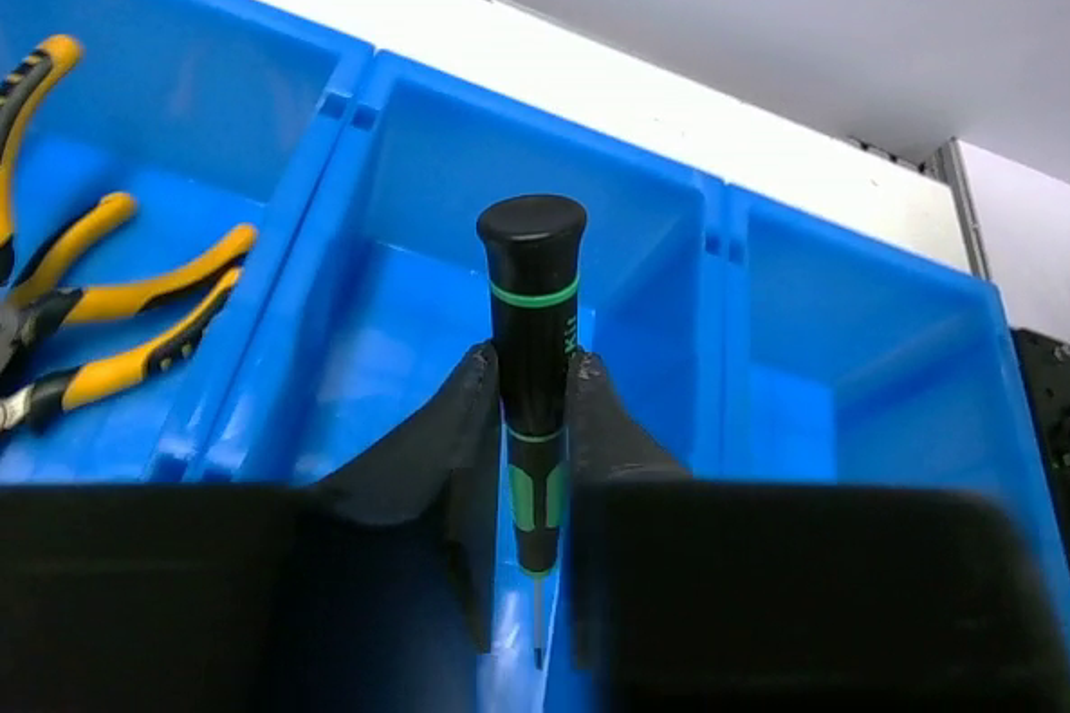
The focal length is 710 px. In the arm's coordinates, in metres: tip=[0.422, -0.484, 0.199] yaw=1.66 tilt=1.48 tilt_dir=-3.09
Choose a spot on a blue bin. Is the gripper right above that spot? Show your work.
Blue bin: at (206, 103)
Going straight down, the gripper lands at: (538, 366)
Offset right in the image ≈ -0.111 m
Offset up in the image ≈ 0.152 m
Image right, in the arm's axes = (cos(yaw), sin(yaw)) = (cos(1.66), sin(1.66)) = (-0.089, 0.996)
Image up, in the arm's axes = (-sin(yaw), cos(yaw)) = (-0.996, -0.089)
Move = offset right × image right + offset up × image up = -0.111 × (-0.089, 0.996) + 0.152 × (-0.996, -0.089) = (-0.142, -0.124) m
Target = tip + move = (0.422, -0.484) + (-0.142, -0.124) = (0.280, -0.608) m
Distance to move = √((-0.142)² + (-0.124)²) = 0.189 m
Lined up (within 0.02 m)? 0.189 ≥ 0.02, so no
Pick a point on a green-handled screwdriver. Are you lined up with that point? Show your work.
Green-handled screwdriver: at (531, 233)
Going straight down, the gripper lands at: (538, 366)
Offset right in the image ≈ -0.014 m
Offset up in the image ≈ 0.005 m
Image right, in the arm's axes = (cos(yaw), sin(yaw)) = (cos(1.66), sin(1.66)) = (-0.089, 0.996)
Image up, in the arm's axes = (-sin(yaw), cos(yaw)) = (-0.996, -0.089)
Move = offset right × image right + offset up × image up = -0.014 × (-0.089, 0.996) + 0.005 × (-0.996, -0.089) = (-0.004, -0.014) m
Target = tip + move = (0.422, -0.484) + (-0.004, -0.014) = (0.418, -0.498) m
Distance to move = √((-0.004)² + (-0.014)²) = 0.015 m
Lined up (within 0.02 m)? 0.015 < 0.02, so yes
